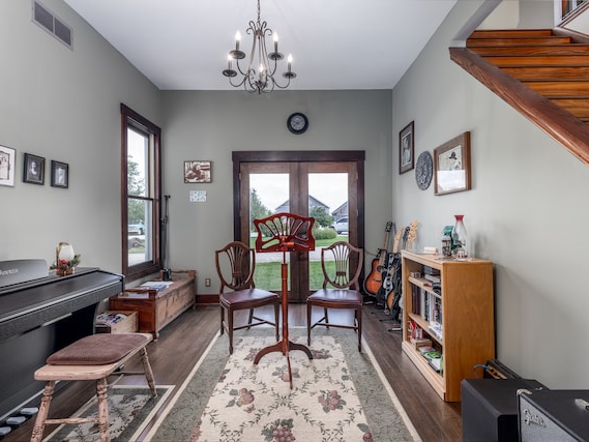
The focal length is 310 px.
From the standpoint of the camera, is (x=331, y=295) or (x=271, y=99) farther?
(x=271, y=99)

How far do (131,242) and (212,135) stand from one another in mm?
1881

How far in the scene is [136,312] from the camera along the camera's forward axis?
10.4 ft

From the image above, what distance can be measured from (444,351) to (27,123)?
338 centimetres

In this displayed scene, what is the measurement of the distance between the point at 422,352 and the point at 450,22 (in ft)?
9.49

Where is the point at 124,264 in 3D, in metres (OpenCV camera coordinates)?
(-1.94, 0.50, 3.51)

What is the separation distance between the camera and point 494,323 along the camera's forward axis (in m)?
2.09

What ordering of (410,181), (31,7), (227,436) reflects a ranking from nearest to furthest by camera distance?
(227,436)
(31,7)
(410,181)

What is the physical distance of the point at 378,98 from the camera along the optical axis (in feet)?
15.1

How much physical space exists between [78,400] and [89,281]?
0.80 metres

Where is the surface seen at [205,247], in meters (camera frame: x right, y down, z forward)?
(-1.31, 0.39, 4.53)

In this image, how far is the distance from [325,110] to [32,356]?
4230 millimetres

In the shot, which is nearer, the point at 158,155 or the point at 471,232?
the point at 471,232

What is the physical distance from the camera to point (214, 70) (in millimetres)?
3934

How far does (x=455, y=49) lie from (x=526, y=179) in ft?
3.57

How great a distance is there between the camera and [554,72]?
2.01 meters

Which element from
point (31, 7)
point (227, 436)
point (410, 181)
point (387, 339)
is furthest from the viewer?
point (410, 181)

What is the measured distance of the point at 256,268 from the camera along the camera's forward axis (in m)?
4.58

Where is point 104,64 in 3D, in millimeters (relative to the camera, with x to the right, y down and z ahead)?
(-1990, -1634, 3215)

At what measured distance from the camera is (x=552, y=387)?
1.64m

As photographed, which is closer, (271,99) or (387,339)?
(387,339)

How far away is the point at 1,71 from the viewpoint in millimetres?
2074

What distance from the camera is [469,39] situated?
2.39 metres
